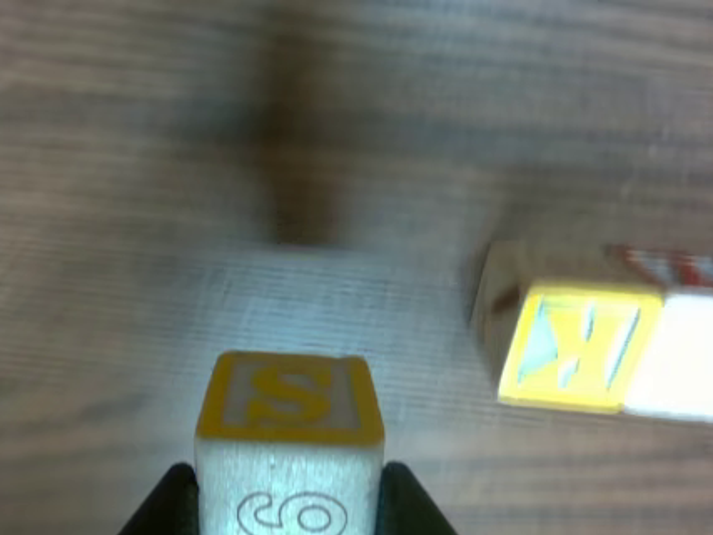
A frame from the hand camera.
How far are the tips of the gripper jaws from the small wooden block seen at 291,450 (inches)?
0.6 in
